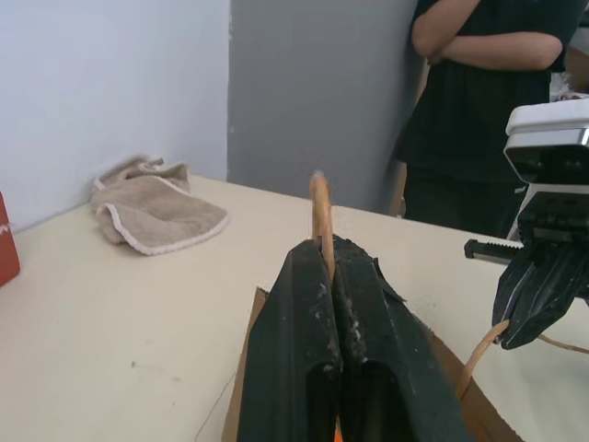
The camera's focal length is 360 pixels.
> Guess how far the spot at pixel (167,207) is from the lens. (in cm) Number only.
64.3
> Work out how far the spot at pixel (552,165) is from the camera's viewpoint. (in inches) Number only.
7.3
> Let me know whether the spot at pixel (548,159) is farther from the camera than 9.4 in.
no
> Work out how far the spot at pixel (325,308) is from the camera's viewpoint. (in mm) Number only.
63
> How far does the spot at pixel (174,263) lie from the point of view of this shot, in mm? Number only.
507
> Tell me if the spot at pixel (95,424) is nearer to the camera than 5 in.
no
